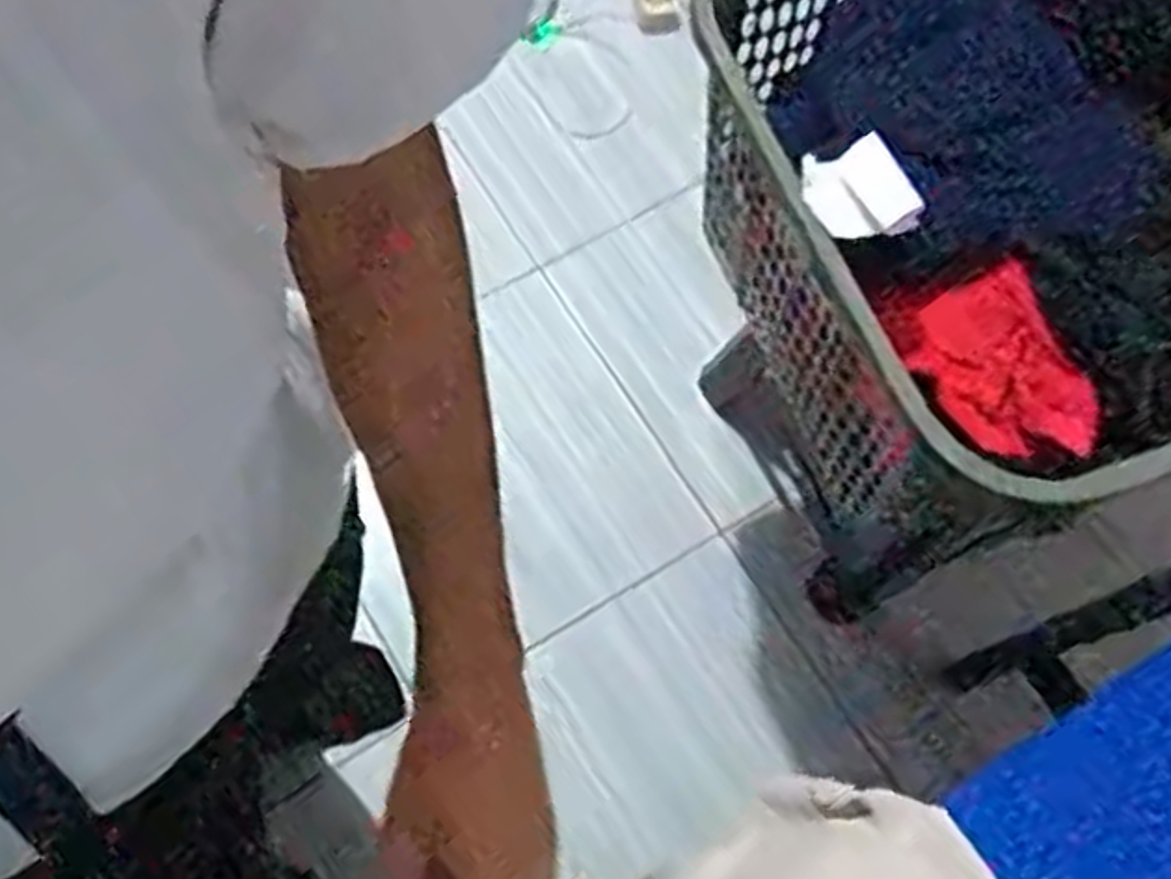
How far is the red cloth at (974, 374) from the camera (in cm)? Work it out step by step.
Edge pixels: (948, 283), (1054, 465)
Real span ≈ 14.2 cm
Apparent span = √((1054 - 948)² + (465 - 283)²) = 211 px
Focal length ≈ 1200 px
Depth = focal length × real span / apparent span = 1200 × 14.2 / 211 = 80.8 cm
